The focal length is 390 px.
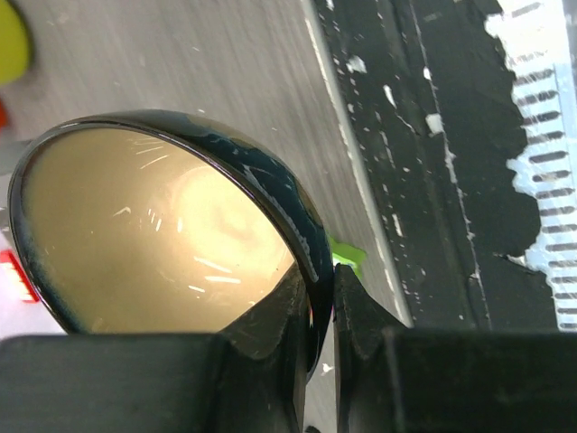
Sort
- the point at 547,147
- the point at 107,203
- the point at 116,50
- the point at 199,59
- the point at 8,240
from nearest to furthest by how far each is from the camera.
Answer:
the point at 107,203, the point at 547,147, the point at 199,59, the point at 116,50, the point at 8,240

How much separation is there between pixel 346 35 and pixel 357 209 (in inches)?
4.70

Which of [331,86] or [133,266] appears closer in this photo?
[133,266]

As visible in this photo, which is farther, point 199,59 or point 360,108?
point 199,59

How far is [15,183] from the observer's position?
13.8 cm

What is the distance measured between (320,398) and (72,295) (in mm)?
313

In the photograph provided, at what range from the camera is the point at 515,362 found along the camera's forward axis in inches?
1.20

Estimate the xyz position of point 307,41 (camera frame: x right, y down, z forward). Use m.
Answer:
(0.013, -0.117, 0.261)

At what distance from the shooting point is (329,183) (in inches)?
11.68

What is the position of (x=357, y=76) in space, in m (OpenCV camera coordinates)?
(0.045, -0.090, 0.249)

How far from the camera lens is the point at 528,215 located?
0.217 metres

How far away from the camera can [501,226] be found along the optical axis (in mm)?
229

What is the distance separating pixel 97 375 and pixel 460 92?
22.9 centimetres

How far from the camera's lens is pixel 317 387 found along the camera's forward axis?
0.120 m

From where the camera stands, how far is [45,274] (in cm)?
16.5

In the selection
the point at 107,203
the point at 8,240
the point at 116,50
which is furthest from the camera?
the point at 8,240

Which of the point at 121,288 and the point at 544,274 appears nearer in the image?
the point at 121,288

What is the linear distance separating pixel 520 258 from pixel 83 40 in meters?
0.431

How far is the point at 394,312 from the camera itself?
1.011ft

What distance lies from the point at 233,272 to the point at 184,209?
37 millimetres

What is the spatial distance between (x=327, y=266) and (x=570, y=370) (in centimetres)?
9.4

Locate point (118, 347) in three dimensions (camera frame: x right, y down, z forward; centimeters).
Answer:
(-1.4, 1.1, 3.5)

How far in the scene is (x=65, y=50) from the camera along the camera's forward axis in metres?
0.423
